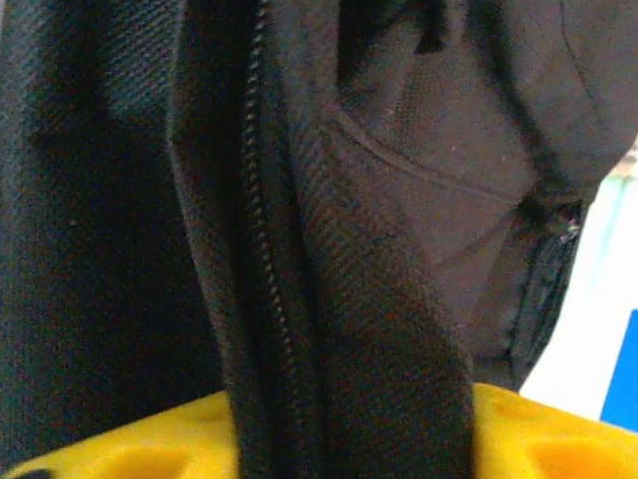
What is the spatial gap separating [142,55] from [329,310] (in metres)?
0.059

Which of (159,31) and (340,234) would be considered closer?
(340,234)

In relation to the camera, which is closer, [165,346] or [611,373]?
[165,346]

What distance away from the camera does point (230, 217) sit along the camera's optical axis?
2.98 inches

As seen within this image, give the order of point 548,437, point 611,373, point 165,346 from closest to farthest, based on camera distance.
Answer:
point 548,437, point 165,346, point 611,373

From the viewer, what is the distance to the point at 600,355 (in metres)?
0.763

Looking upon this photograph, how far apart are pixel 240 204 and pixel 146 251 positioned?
0.136 ft

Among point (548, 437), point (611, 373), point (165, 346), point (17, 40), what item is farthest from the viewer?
point (611, 373)

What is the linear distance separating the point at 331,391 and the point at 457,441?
19mm

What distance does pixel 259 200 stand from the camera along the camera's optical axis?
0.075 m

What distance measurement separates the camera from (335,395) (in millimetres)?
78

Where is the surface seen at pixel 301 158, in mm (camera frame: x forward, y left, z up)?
(72, 2, 11)

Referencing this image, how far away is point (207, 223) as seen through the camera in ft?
0.242

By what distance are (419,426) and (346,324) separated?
0.057 ft

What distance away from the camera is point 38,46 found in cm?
9.1

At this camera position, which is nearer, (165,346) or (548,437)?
(548,437)

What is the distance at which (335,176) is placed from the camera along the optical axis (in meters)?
0.072

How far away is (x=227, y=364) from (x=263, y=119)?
3.4 centimetres

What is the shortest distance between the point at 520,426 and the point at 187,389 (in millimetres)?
70

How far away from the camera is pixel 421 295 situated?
0.238 ft

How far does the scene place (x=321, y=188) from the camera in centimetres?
7.2

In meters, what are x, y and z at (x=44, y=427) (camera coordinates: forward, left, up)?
(0.102, 0.050, -0.034)

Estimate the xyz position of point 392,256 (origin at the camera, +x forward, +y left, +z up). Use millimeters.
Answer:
(73, -10, -2)
